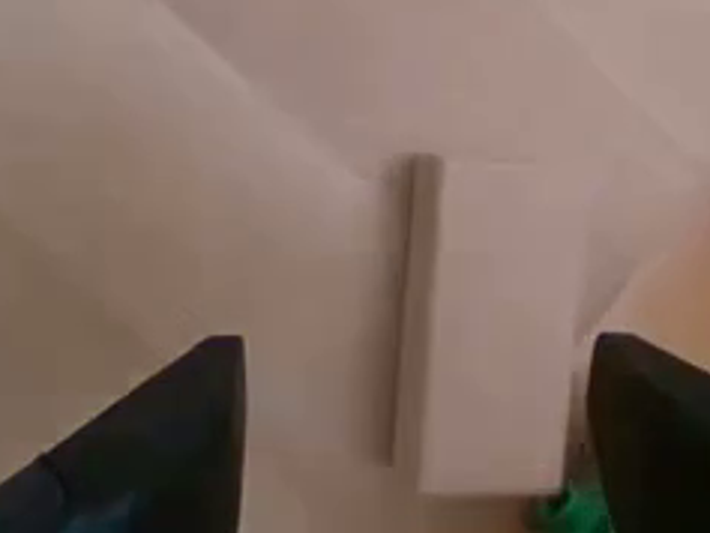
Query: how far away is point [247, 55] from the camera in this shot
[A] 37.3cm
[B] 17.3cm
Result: [B]
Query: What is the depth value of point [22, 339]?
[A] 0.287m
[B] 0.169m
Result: [B]
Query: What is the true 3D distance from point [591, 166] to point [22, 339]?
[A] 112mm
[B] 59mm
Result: [A]
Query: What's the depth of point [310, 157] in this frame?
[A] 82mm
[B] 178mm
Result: [B]
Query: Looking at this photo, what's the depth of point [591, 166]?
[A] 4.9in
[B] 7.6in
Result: [B]
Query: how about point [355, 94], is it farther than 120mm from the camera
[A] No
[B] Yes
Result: [B]
